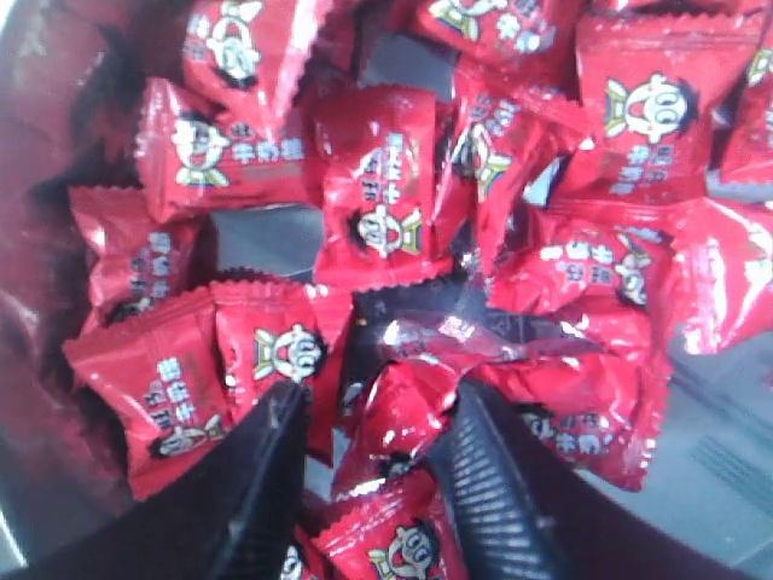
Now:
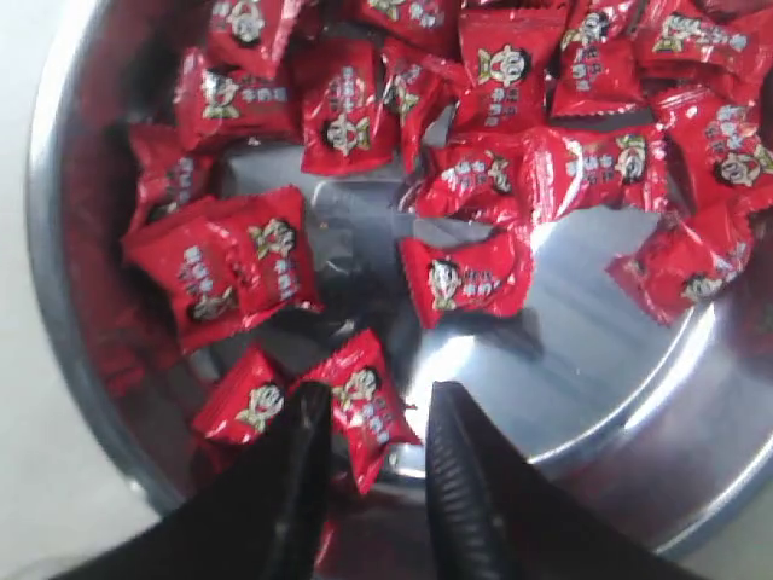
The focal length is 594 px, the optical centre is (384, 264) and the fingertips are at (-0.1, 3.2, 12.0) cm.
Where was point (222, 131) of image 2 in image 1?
[206, 202]
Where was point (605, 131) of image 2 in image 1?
out of view
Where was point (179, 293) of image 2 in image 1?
[143, 420]
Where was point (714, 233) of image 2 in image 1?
out of view
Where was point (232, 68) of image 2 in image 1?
[220, 109]
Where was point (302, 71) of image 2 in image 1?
[325, 126]
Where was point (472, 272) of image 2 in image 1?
[573, 422]
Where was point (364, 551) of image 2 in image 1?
out of view
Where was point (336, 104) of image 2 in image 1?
[373, 190]
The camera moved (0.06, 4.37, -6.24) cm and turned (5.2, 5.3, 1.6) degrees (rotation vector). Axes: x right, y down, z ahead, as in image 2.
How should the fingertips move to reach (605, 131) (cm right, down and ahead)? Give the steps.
Same point in image 1: out of view, so can't triangulate
Depth ≈ 19.4 cm
Right of the camera = (x - centre x) × depth / focal length = (605 - 384) × 19.4 / 594 = 7.2 cm
Down from the camera = (y - centre y) × depth / focal length = (131 - 264) × 19.4 / 594 = -4.3 cm
From the fingertips = (right, down, depth) - fingertips = (7.2, -4.3, 19.4) - (-0.1, 3.2, 12.0) = (7.3, -7.5, 7.4) cm
Between the fingers? no
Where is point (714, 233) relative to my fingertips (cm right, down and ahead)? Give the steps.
Same point in image 1: out of view, so can't triangulate
Depth ≈ 18.4 cm
Right of the camera = (x - centre x) × depth / focal length = (714 - 384) × 18.4 / 594 = 10.2 cm
Down from the camera = (y - centre y) × depth / focal length = (233 - 264) × 18.4 / 594 = -1.0 cm
From the fingertips = (right, down, depth) - fingertips = (10.2, -1.0, 18.4) - (-0.1, 3.2, 12.0) = (10.3, -4.2, 6.4) cm
Between the fingers? no
